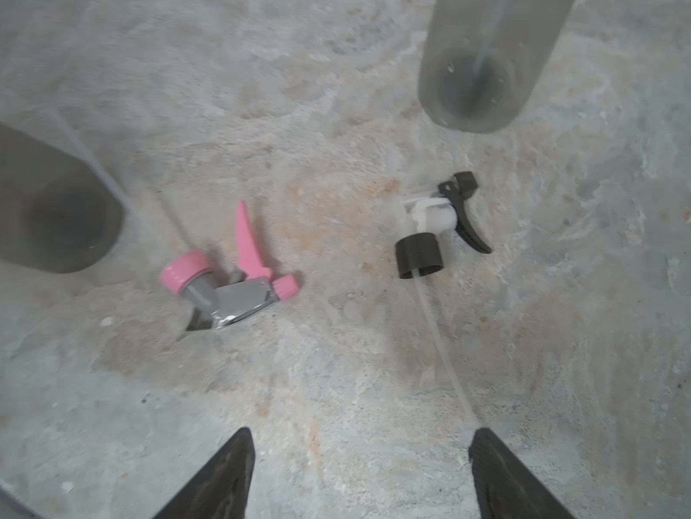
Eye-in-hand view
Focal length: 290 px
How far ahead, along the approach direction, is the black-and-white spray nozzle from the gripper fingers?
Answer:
141 millimetres.
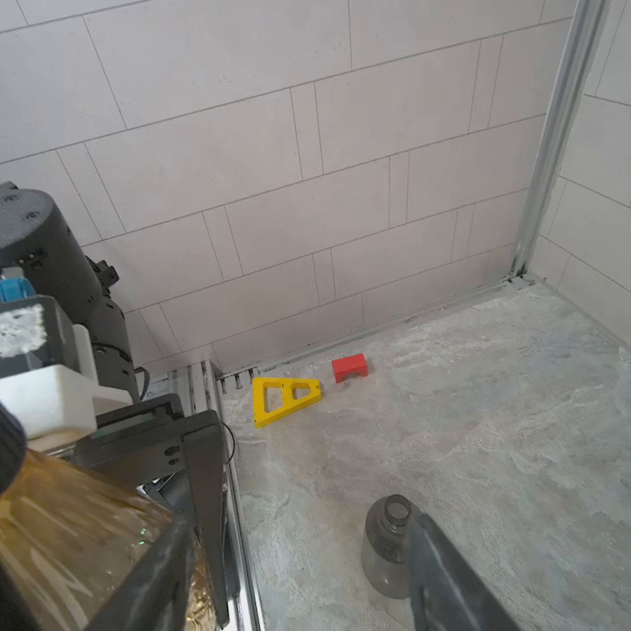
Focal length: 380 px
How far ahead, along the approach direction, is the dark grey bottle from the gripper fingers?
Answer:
195 millimetres.
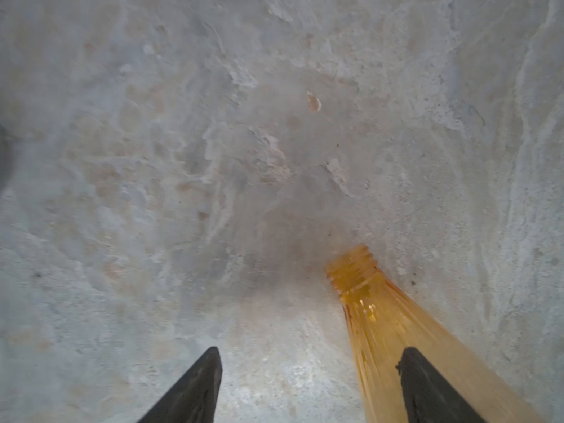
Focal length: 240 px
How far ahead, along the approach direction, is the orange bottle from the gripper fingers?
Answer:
43 millimetres.
